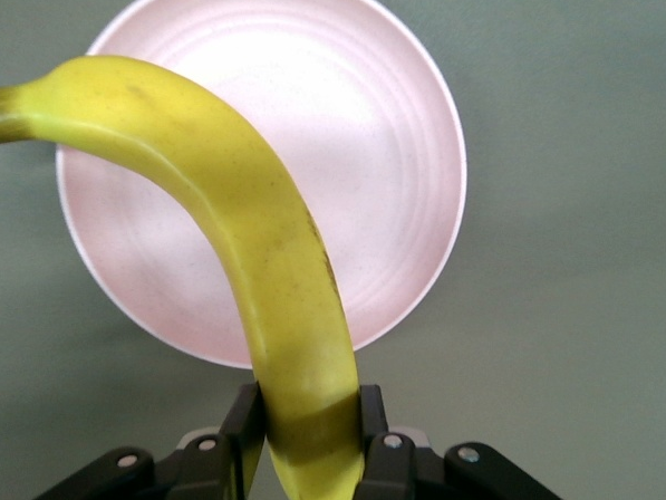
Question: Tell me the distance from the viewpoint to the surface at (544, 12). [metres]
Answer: 0.227

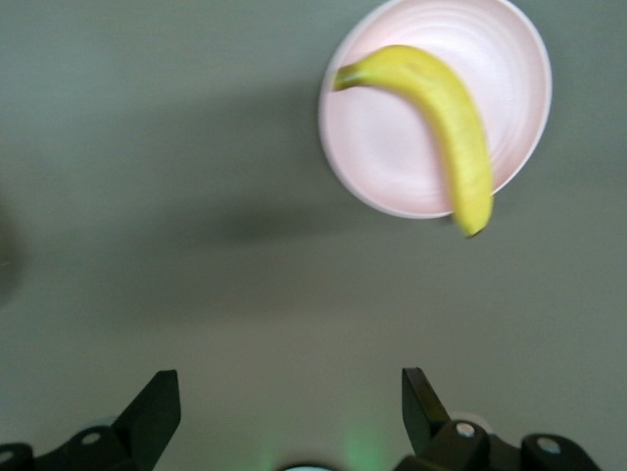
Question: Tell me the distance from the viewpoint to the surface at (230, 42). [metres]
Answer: 0.343

